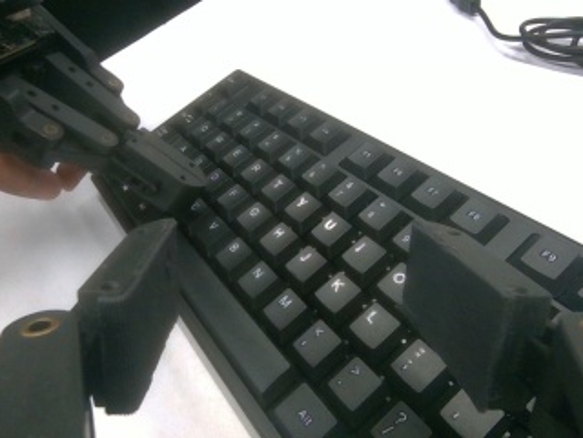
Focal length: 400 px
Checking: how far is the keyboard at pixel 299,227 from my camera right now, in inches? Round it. About 7 in
